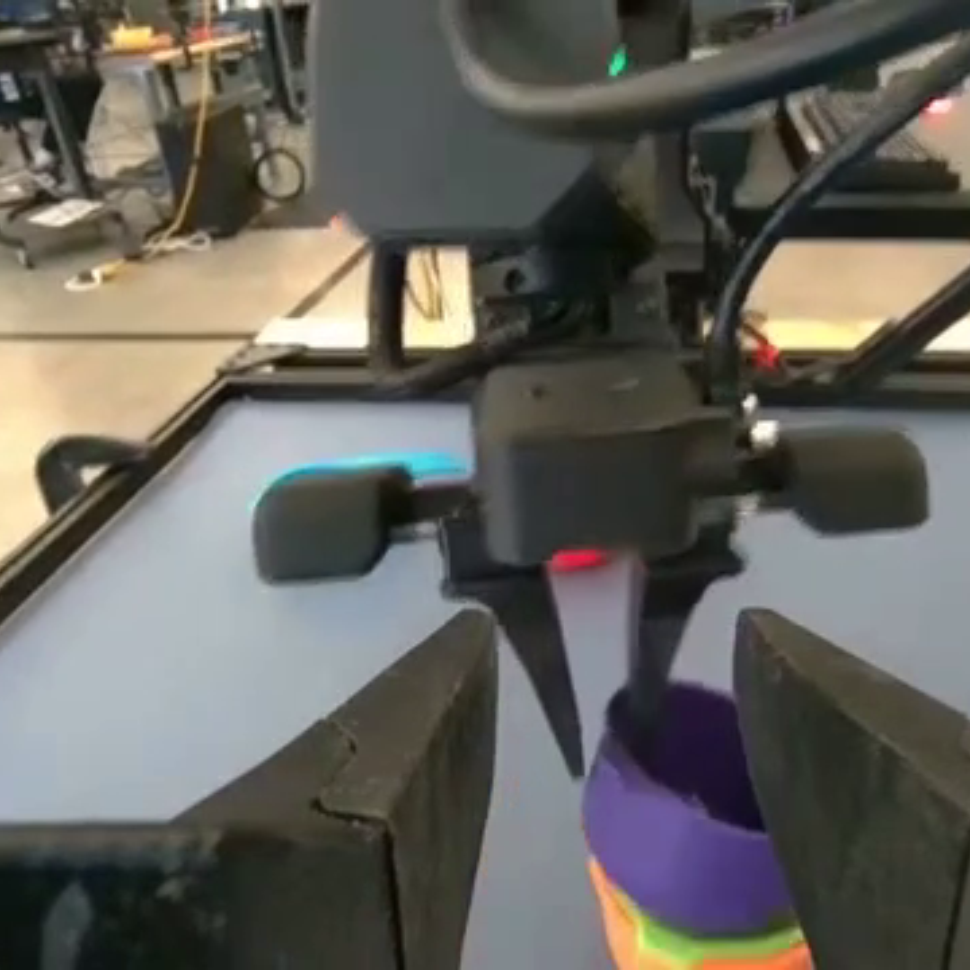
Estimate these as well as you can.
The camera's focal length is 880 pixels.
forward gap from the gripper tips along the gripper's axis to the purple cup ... 9.7 cm
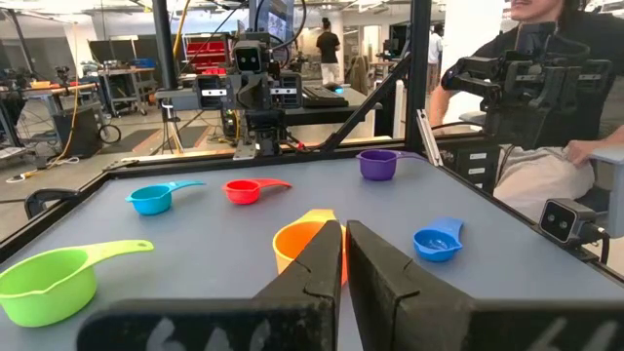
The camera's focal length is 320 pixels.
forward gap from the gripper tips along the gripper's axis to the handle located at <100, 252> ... 20.3 cm
